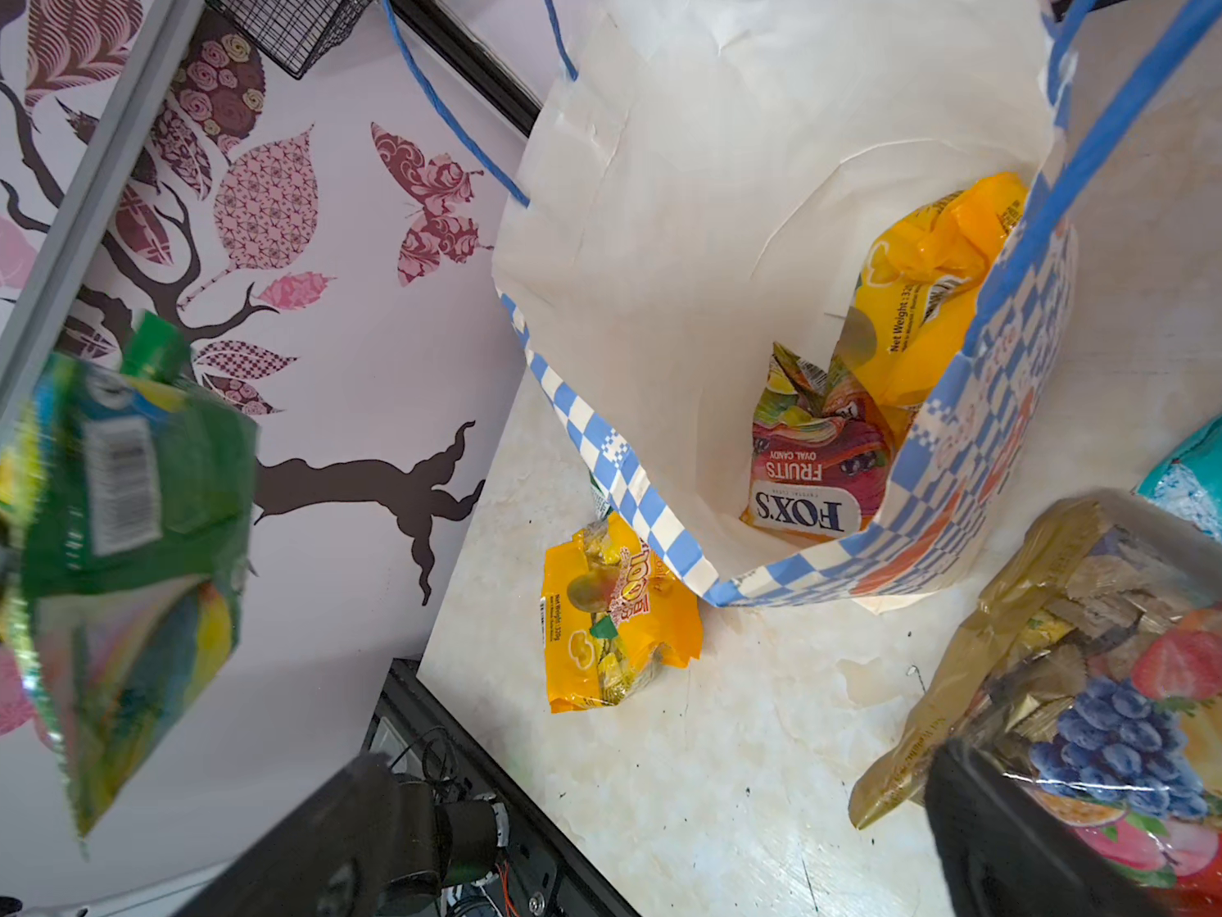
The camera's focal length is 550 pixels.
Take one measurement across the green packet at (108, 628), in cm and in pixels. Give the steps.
Real span ≈ 16.6 cm
Edges: (90, 828), (135, 337)
Span in the image = √((135 - 90)² + (828 - 337)²) = 493 px
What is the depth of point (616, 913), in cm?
44.0
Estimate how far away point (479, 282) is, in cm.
76.7
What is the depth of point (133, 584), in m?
0.169
